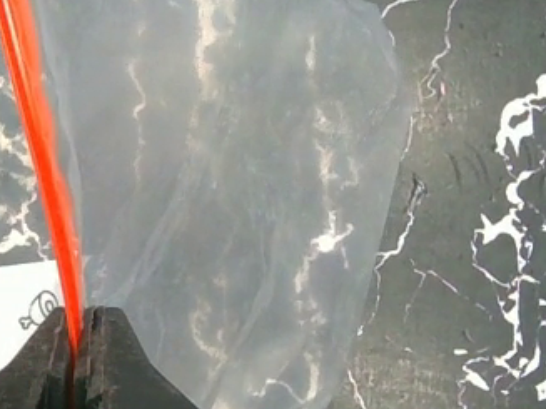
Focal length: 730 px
Work out how far point column 448, row 211 is from the camera's viewpoint. Measure in centimeters.
38.3 centimeters

Could you tell me how far apart point column 229, row 301 and point column 495, row 291 really are? Measure in centimeters.
13.0 centimeters

Report the depth value at point column 336, row 366. Measure in centimeters.
38.1 centimeters

please estimate depth for point column 384, row 232
Measure in centimeters.
38.1 centimeters

how far away is point column 231, row 242 from the camera in this shot
Measure in centimeters.
38.0 centimeters

